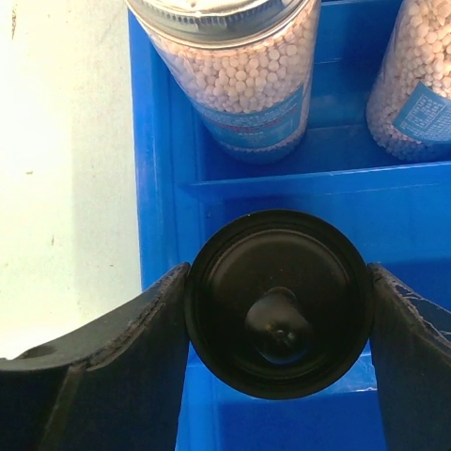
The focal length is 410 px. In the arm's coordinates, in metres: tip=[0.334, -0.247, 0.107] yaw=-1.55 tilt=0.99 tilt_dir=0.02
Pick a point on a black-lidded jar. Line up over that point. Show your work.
Black-lidded jar: pixel (278, 315)
Going straight down, the gripper lands at: (281, 274)
Gap right in the image ≈ 0.000 m
Gap up in the image ≈ -0.010 m
Image right, in the arm's axes = (cos(yaw), sin(yaw)) = (cos(-1.55), sin(-1.55)) = (0.021, -1.000)
Image up, in the arm's axes = (-sin(yaw), cos(yaw)) = (1.000, 0.021)
Move = gap right * image right + gap up * image up = 0.000 * (0.021, -1.000) + (-0.010) * (1.000, 0.021) = (-0.010, 0.000) m
Target = tip + move = (0.334, -0.247) + (-0.010, 0.000) = (0.324, -0.247) m
Distance to move = sqrt((-0.010)^2 + 0.000^2) = 0.010 m
Lined up before moving (within 0.02 m)? 0.010 < 0.02, so yes
